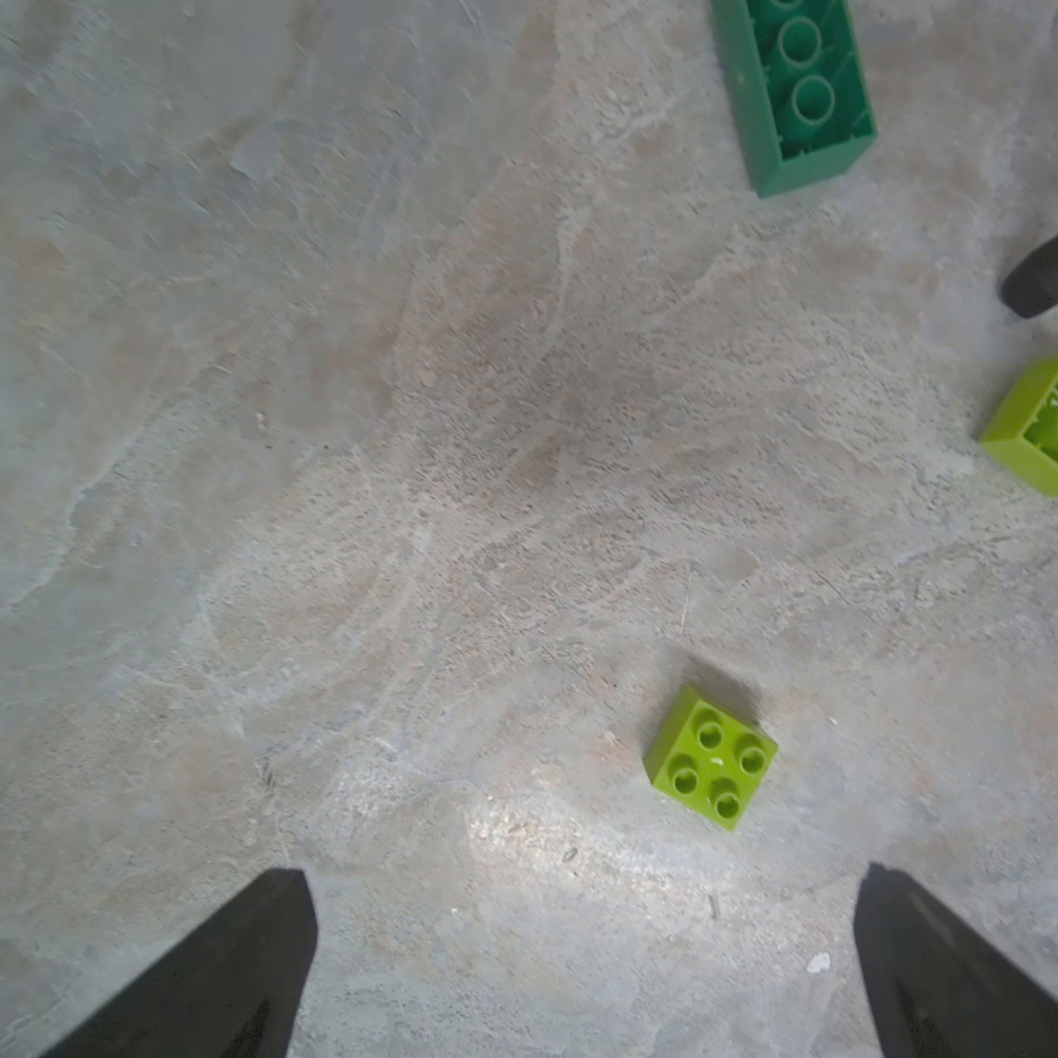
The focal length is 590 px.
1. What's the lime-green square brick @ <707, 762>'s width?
around 3.4 centimeters
